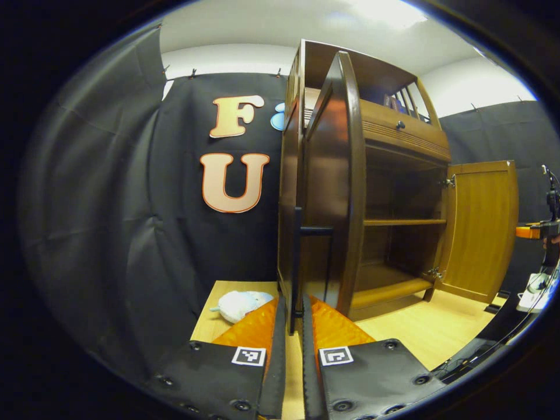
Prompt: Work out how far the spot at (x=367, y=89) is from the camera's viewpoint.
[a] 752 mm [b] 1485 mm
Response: [a] 752 mm

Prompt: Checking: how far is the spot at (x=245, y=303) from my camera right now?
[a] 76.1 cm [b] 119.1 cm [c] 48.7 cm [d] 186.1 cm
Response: [c] 48.7 cm

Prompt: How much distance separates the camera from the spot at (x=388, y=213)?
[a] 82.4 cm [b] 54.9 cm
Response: [a] 82.4 cm

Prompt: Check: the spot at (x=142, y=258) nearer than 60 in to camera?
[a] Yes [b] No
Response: [a] Yes

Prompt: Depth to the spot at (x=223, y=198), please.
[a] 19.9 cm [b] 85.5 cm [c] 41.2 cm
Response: [b] 85.5 cm

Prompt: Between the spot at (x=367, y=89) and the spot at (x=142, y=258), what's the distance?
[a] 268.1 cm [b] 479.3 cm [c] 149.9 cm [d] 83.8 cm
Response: [c] 149.9 cm

